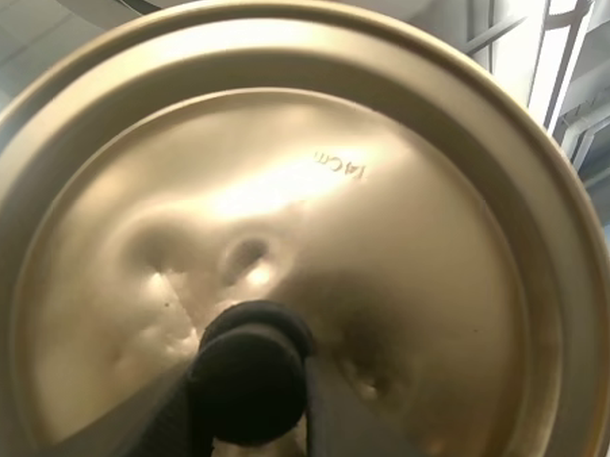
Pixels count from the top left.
Estimate the camera's range to pixel (73,0).
A. 615mm
B. 385mm
C. 982mm
Answer:
A
distance from camera to pixel (501,26)?
A. 1701mm
B. 1183mm
Answer:
B
If I'm looking through this camera, how far away is pixel (253,281)?
A. 85mm
B. 165mm
C. 321mm
D. 44mm
Answer:
B
i need the depth for pixel (547,19)
A. 1087mm
B. 3313mm
C. 1898mm
D. 623mm
Answer:
A
What is the Euclidean distance between pixel (253,281) and pixel (73,0)?
A. 580mm
B. 307mm
Answer:
A
